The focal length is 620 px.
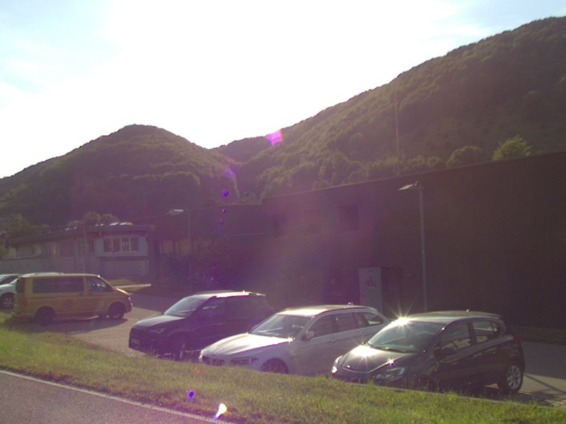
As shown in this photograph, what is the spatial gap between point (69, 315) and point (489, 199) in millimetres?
16348

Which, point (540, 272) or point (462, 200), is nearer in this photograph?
point (540, 272)

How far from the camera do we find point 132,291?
1647 inches

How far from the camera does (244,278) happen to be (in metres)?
35.1

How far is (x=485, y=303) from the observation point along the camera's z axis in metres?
23.1

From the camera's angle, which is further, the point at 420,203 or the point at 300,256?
the point at 300,256

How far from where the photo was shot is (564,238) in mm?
20981

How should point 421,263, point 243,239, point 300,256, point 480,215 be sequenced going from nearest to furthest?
point 480,215, point 421,263, point 300,256, point 243,239

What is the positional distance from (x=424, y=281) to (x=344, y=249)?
4556 mm

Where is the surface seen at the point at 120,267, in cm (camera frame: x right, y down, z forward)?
(-1531, 505, 5663)

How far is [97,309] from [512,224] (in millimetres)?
15840

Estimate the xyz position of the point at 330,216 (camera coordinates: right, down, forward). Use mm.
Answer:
(2126, 237, 29370)

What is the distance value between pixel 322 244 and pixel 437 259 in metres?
6.60

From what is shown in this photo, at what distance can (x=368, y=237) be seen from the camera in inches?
1080

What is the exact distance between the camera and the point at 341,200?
94.7 feet

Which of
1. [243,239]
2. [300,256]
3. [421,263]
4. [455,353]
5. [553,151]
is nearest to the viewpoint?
[455,353]

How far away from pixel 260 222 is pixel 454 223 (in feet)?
51.7

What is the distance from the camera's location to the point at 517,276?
72.8 ft

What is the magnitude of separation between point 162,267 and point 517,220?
22.3 meters

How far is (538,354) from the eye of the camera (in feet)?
53.0

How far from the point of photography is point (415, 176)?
83.6 feet

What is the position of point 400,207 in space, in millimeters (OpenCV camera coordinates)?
(4736, -175, 26171)

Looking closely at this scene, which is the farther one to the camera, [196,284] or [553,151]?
[196,284]
